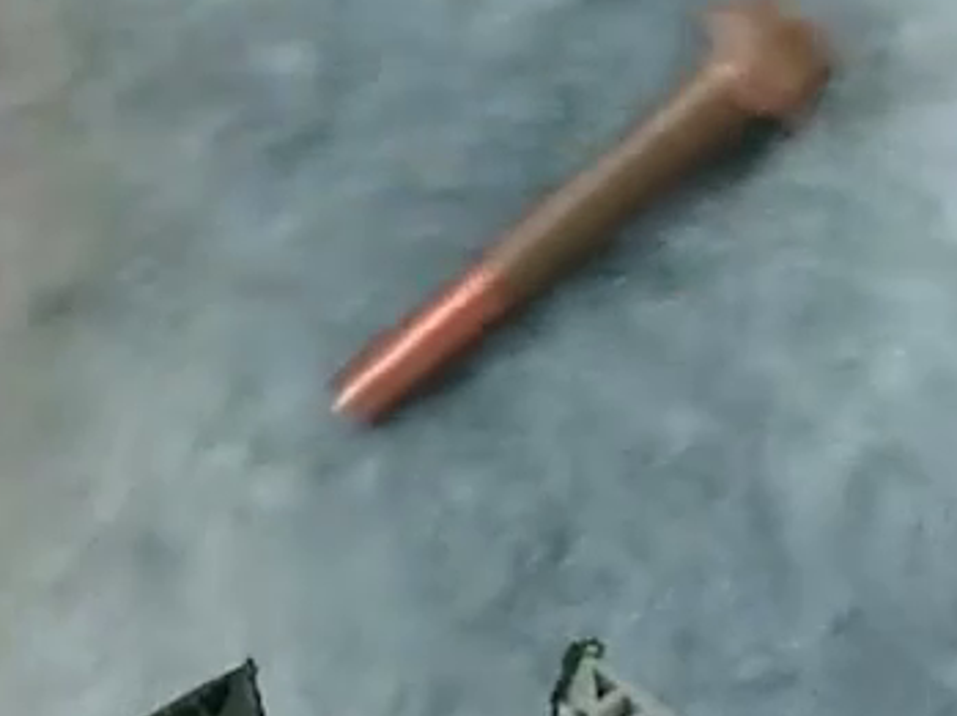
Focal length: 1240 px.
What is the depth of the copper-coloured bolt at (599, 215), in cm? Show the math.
True size ≈ 6.8 cm
Opposite edges: (415, 394), (804, 19)
Apparent size = √((804 - 415)² + (394 - 19)²) = 540 px
Depth = focal length × true size / apparent size = 1240 × 6.8 / 540 = 15.6 cm
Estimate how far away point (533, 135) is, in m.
0.169
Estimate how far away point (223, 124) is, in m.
0.180
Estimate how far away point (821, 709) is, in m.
0.164
